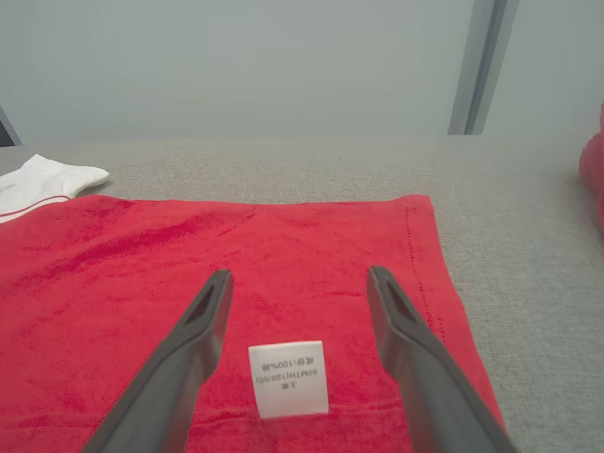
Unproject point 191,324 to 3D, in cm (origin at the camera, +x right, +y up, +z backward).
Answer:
(-2.8, -2.5, -8.1)

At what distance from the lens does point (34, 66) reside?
26.63 inches

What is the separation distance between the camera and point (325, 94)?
2.101 ft

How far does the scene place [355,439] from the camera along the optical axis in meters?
0.118

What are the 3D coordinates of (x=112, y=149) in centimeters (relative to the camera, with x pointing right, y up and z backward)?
(-21.3, 8.6, -37.4)

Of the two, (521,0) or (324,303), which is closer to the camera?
(324,303)

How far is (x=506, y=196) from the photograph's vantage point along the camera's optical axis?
0.249 meters

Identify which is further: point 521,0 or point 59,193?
point 521,0

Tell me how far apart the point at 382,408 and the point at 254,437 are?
0.050 metres

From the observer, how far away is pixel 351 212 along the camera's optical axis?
22.9cm

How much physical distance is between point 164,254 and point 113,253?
0.033 m

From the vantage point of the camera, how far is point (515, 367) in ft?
0.473

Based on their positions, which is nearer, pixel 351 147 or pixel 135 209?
pixel 135 209

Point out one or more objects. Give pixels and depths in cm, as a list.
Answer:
- small white care label (289,379): 11.3 cm

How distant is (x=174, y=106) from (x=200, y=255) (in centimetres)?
59.1

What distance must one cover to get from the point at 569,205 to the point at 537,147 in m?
0.102

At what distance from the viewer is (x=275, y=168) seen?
0.301m

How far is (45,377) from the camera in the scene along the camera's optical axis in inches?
5.59
